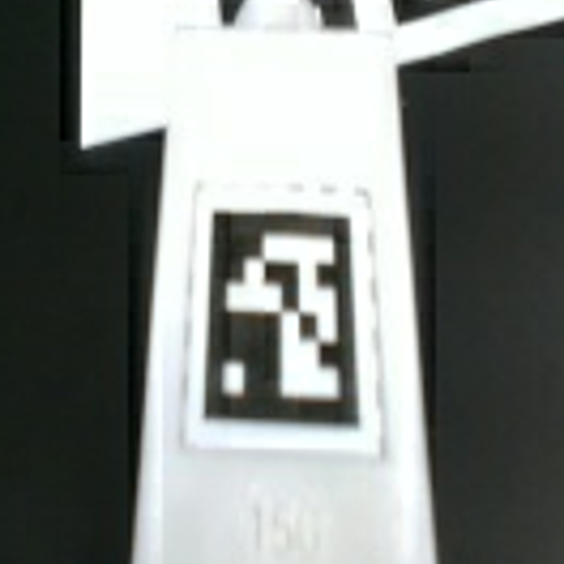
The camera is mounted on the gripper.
Measure the spot at <10, 527> to the spot at <557, 130>, straight line. [mm] Digits only.

179

Does the camera see the spot at <536, 416> from a shorter distance than the spot at <446, 74>? (Y/N)

Y

The spot at <463, 412> vs the spot at <160, 138>, which is nearer the lens?

spot at <463, 412>

